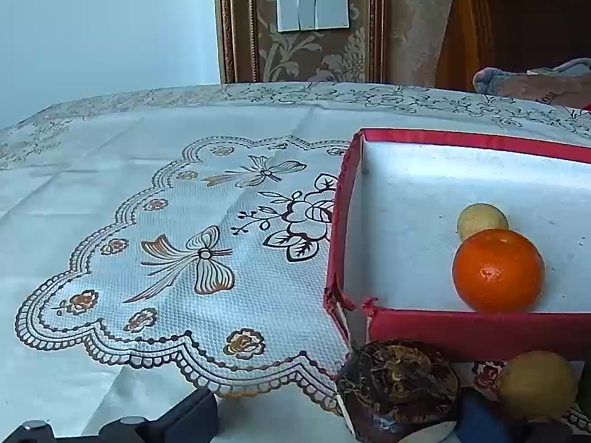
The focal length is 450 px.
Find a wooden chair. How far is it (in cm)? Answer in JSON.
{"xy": [539, 15], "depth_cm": 114.2}
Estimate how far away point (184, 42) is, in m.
0.76
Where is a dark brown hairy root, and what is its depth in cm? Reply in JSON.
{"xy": [401, 396], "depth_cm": 13.7}
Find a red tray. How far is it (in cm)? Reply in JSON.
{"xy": [581, 330], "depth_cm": 15.7}
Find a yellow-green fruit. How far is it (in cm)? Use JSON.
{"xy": [537, 385], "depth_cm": 14.7}
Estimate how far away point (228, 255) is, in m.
0.24
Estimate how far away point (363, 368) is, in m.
0.15
